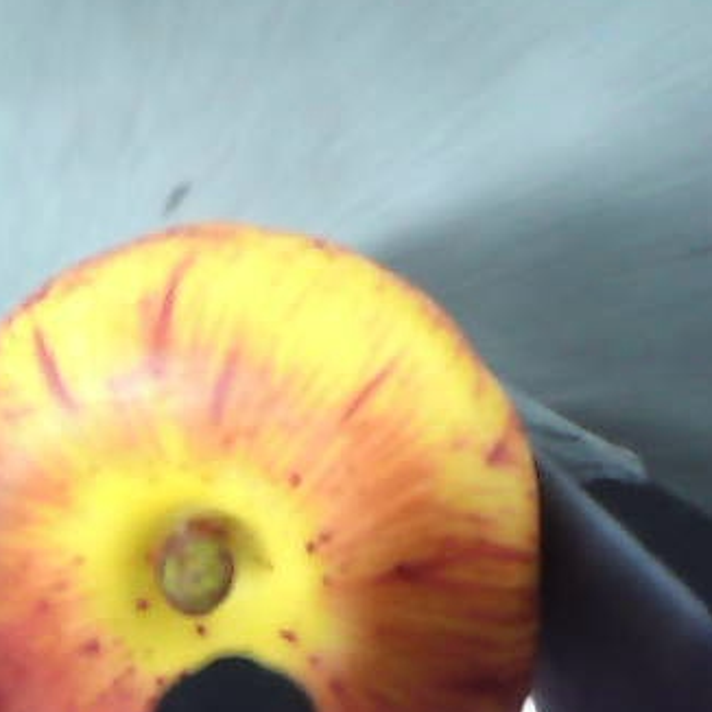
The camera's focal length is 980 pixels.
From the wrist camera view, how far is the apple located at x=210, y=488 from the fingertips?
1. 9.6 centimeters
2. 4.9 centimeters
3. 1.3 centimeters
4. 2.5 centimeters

2. 4.9 centimeters

